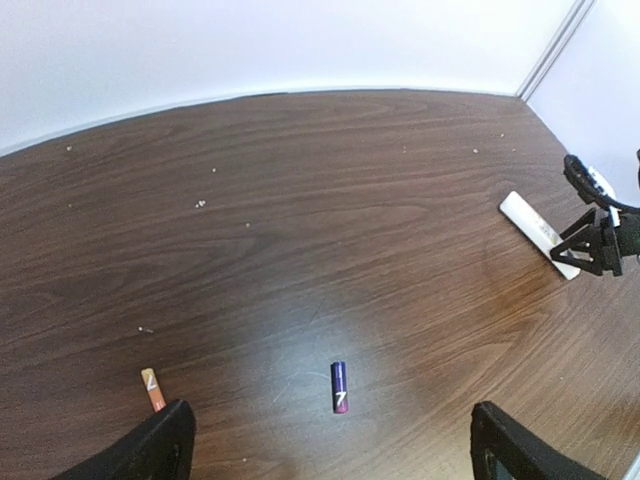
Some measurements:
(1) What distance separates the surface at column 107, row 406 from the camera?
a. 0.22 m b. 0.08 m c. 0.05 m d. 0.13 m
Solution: a
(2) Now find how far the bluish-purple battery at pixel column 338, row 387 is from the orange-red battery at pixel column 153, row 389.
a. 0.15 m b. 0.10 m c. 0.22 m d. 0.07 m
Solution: a
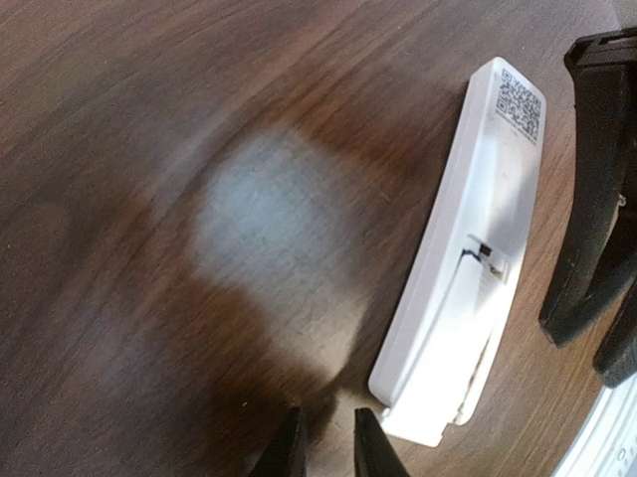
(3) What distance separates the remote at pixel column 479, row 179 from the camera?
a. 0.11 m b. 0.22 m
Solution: a
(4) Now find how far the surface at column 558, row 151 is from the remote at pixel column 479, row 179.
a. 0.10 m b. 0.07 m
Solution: a
